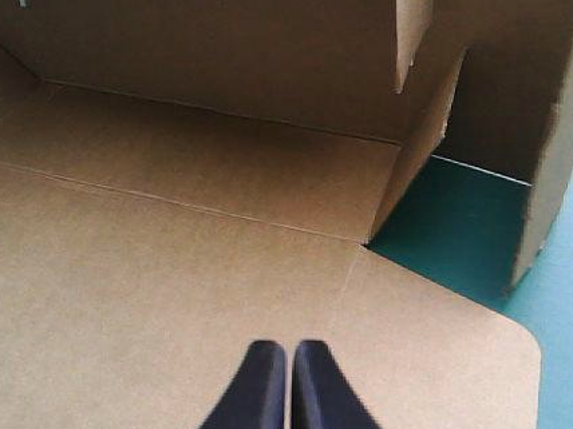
which nearer the surface at (304,245) vs the surface at (403,42): surface at (403,42)
farther target (the surface at (541,405), the surface at (374,267)): surface at (374,267)
the surface at (560,402) z distance from camera (cm): 30
the surface at (320,273) depth (from camera) (cm): 36
